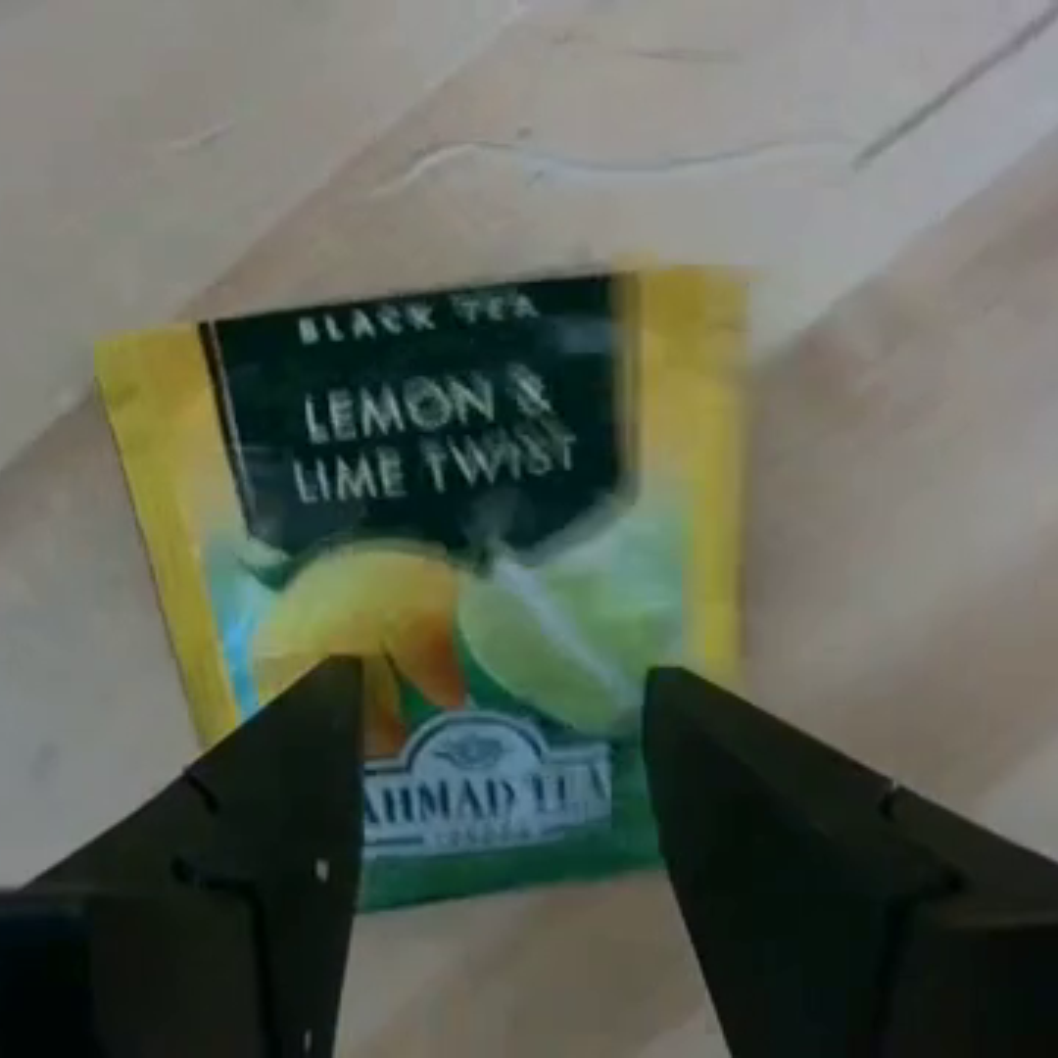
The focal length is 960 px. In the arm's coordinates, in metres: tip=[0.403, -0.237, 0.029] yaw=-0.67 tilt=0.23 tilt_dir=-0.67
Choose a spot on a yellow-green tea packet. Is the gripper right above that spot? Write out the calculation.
Yellow-green tea packet: at (433, 465)
Spot straight below the gripper: (519, 704)
Gap right in the picture ~ -0.009 m
Gap up in the picture ~ 0.027 m
Picture right, in the arm's axes = (cos(yaw), sin(yaw)) = (cos(-0.67), sin(-0.67)) = (0.784, -0.621)
Picture up, in the arm's axes = (-sin(yaw), cos(yaw)) = (0.621, 0.784)
Move = gap right * picture right + gap up * picture up = -0.009 * (0.784, -0.621) + 0.027 * (0.621, 0.784) = (0.010, 0.027) m
New position = tip + move = (0.403, -0.237) + (0.010, 0.027) = (0.413, -0.210) m
Distance to move = sqrt(0.010**2 + 0.027**2) = 0.029 m
Lined up (within 0.02 m)? 0.029 >= 0.02, so no
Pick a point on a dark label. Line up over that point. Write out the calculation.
Dark label: at (418, 409)
Spot straight below the gripper: (519, 704)
Gap right in the picture ~ -0.010 m
Gap up in the picture ~ 0.034 m
Picture right, in the arm's axes = (cos(yaw), sin(yaw)) = (cos(-0.67), sin(-0.67)) = (0.784, -0.621)
Picture up, in the arm's axes = (-sin(yaw), cos(yaw)) = (0.621, 0.784)
Move = gap right * picture right + gap up * picture up = -0.010 * (0.784, -0.621) + 0.034 * (0.621, 0.784) = (0.013, 0.033) m
New position = tip + move = (0.403, -0.237) + (0.013, 0.033) = (0.416, -0.204) m
Distance to move = sqrt(0.013**2 + 0.033**2) = 0.035 m
Lined up before the move (within 0.02 m)? 0.035 >= 0.02, so no
